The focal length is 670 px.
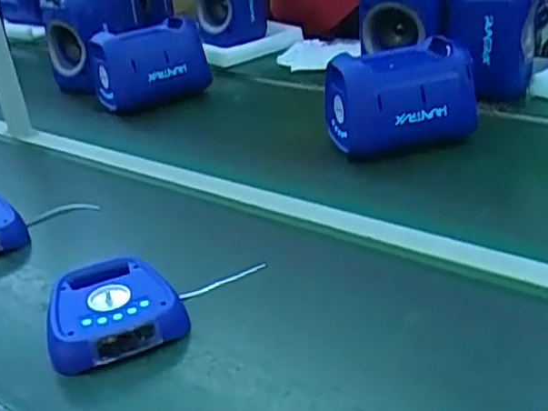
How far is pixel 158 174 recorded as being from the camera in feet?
3.529

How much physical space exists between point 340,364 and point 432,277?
0.160 m

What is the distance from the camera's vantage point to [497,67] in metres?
1.178

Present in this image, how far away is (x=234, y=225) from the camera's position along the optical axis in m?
1.025

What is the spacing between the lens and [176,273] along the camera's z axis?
1.058 m

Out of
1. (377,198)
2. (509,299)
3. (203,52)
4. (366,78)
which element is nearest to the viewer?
(509,299)

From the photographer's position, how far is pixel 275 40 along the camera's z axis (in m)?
1.324

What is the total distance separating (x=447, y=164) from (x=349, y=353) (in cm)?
48.6

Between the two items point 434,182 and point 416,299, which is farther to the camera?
point 434,182

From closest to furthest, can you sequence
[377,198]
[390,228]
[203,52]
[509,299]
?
[509,299] → [390,228] → [377,198] → [203,52]

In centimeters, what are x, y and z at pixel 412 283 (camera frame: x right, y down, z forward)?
(16.4, 9.2, 79.1)

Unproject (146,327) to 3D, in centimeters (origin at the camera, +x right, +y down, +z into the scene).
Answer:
(-14.5, 13.9, 75.8)

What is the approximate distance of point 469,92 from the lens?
1.046m

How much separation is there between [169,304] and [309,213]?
290 millimetres

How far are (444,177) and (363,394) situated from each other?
528 millimetres

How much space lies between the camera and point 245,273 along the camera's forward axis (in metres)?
0.873

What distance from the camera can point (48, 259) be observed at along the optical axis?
1069mm

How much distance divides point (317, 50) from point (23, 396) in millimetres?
1032

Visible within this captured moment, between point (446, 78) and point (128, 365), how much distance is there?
2.070 ft

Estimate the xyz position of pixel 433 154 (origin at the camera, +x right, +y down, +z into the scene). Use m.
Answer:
(0.263, -0.085, 1.095)

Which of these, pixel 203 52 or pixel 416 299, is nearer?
pixel 416 299

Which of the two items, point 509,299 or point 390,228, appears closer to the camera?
point 509,299

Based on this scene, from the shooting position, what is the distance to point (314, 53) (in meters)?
1.497
